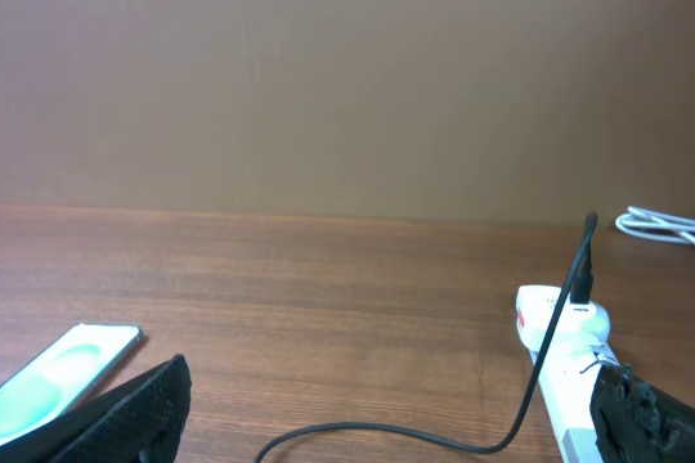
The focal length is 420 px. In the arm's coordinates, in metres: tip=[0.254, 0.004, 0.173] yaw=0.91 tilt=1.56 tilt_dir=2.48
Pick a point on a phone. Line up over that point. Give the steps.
Phone: pixel (59, 377)
Where the gripper would land: below the image
Gap right in the image ≈ -0.270 m
Gap up in the image ≈ 0.181 m
Image right, in the arm's axes = (cos(yaw), sin(yaw)) = (cos(0.91), sin(0.91)) = (0.614, 0.790)
Image up, in the arm's axes = (-sin(yaw), cos(yaw)) = (-0.790, 0.614)
Move = gap right × image right + gap up × image up = -0.270 × (0.614, 0.790) + 0.181 × (-0.790, 0.614) = (-0.309, -0.102) m
New position = tip + move = (0.254, 0.004) + (-0.309, -0.102) = (-0.055, -0.098) m
Distance to move = √((-0.309)² + (-0.102)²) = 0.325 m
Lined up already (within 0.02 m)? 0.325 ≥ 0.02, so no
